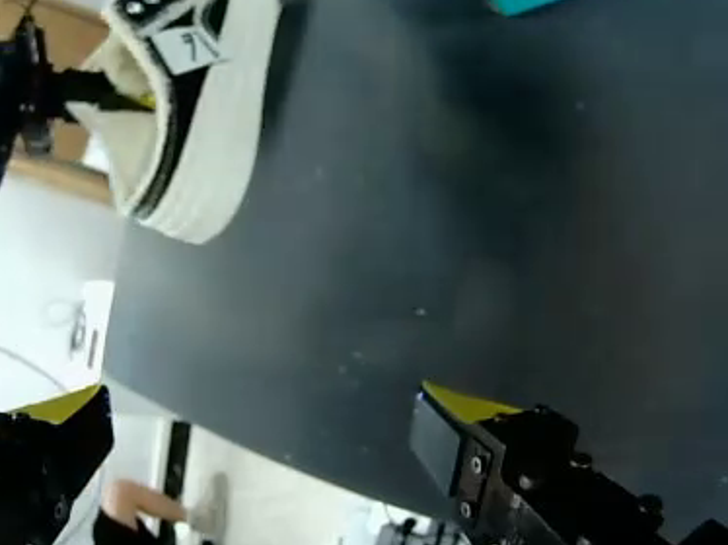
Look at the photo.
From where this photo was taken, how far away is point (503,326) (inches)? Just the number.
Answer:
10.1
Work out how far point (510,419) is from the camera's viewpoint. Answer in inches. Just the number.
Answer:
3.3
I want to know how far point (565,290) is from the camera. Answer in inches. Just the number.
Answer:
9.3
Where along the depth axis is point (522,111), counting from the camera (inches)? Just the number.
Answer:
10.8
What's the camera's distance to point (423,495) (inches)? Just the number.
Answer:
10.1
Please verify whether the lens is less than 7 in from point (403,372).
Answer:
No.
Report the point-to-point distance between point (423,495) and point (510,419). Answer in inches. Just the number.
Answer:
8.3
